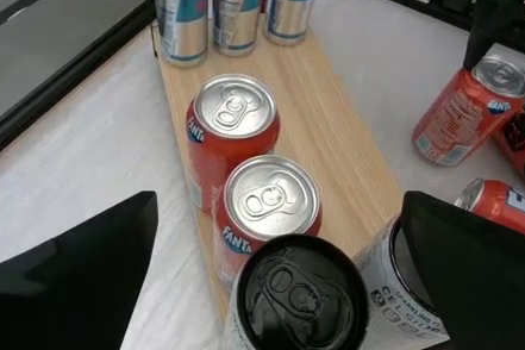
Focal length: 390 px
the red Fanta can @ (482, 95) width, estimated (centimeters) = 7
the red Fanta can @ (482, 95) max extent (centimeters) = 13
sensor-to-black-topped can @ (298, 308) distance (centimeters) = 15
